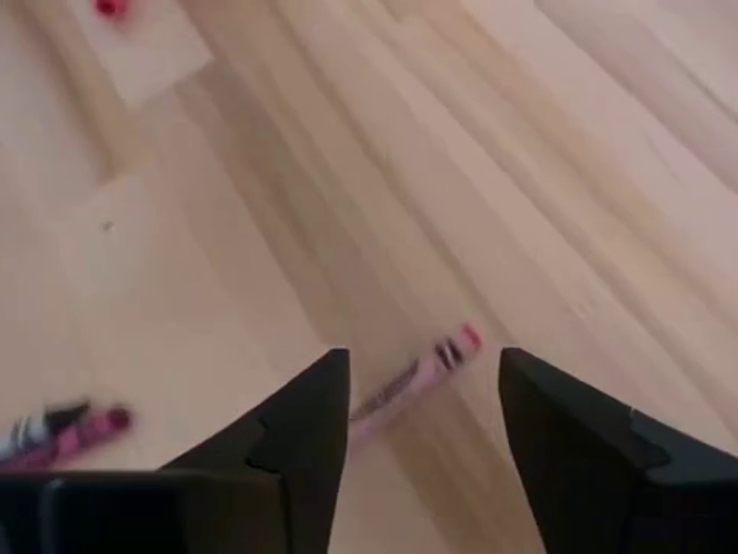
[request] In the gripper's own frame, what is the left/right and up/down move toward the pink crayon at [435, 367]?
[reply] Move the gripper 0.7 cm right and 2.7 cm down.
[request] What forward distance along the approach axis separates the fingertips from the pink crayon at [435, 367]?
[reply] Close to 4.5 cm.
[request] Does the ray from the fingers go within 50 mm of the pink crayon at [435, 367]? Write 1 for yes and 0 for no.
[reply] 1
